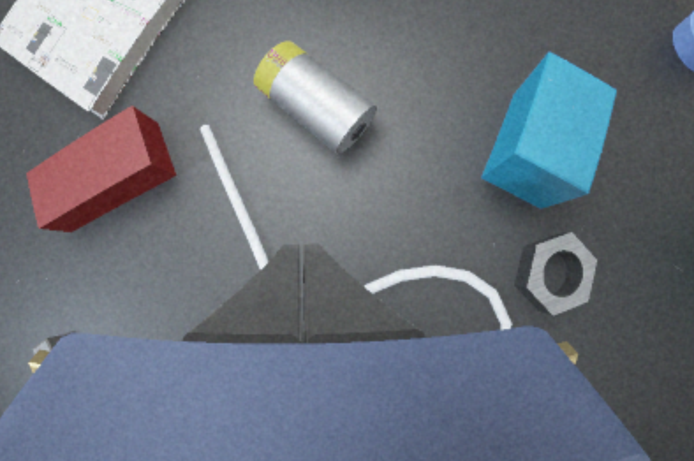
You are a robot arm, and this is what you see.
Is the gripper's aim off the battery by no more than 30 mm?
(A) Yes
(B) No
(B) No
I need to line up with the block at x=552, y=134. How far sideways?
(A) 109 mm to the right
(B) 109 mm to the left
(A) 109 mm to the right
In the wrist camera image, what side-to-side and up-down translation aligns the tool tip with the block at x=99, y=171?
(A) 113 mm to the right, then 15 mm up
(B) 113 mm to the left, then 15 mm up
(B) 113 mm to the left, then 15 mm up
